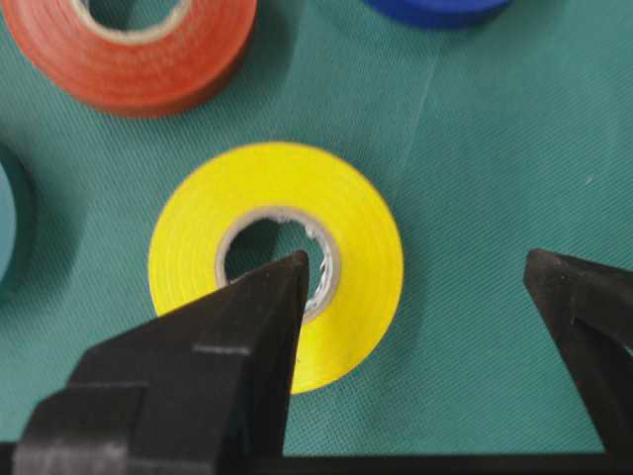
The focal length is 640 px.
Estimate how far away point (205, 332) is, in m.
0.093
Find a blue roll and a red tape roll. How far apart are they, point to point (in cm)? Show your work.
Blue roll: pixel (16, 193), depth ≈ 18.3 cm
Red tape roll: pixel (159, 69), depth ≈ 18.5 cm
Offset across the image ≈ 5.4 cm
Depth offset = 18.5 - 18.3 = 0.2 cm
Distance = √(offset across the image² + depth offset²) = √(5.4² + 0.2²) = 5.4 cm
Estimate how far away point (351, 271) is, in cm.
18.7
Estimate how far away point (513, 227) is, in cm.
21.1
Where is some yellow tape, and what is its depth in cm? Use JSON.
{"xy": [262, 177], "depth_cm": 18.6}
